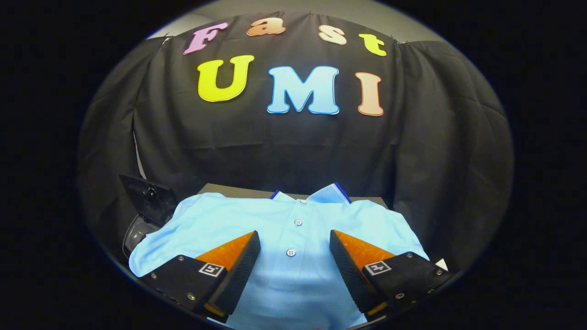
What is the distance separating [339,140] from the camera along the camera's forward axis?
0.741 m

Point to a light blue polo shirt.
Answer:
(293, 229)

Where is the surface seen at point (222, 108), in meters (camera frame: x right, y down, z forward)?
(-0.384, -0.367, 0.642)

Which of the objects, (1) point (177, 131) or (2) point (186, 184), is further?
(2) point (186, 184)

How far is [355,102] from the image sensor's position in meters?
0.646

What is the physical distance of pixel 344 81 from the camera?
596 millimetres

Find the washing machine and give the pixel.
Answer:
[144,210]

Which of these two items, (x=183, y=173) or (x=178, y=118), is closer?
(x=178, y=118)

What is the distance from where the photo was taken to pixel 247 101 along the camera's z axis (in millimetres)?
653

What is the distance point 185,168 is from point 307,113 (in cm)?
78.2

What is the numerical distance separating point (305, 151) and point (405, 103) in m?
0.670

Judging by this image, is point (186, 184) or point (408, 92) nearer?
point (408, 92)

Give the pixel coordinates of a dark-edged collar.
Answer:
(328, 194)

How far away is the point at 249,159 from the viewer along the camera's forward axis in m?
0.785

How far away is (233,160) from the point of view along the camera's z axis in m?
0.771

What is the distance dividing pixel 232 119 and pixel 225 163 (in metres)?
0.282

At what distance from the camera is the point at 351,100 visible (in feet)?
2.106

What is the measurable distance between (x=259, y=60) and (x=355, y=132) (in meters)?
0.672

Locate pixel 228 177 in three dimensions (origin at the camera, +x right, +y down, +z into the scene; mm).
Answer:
(-402, 44, 808)

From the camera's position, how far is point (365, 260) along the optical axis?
8.2 centimetres
